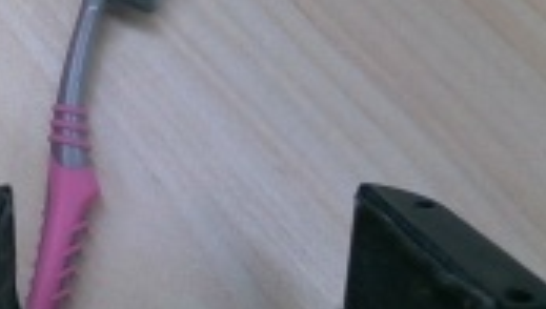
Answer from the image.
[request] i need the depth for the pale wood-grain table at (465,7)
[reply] Approximately 17.3 cm.
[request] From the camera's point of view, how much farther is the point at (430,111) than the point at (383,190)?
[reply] About 6.1 cm further away.
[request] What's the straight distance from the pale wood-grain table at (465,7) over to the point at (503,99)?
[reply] Somewhere around 2.3 cm.
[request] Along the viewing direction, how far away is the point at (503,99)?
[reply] It's about 16.8 cm away.
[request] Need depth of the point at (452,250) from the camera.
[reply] It's 8.6 cm away.
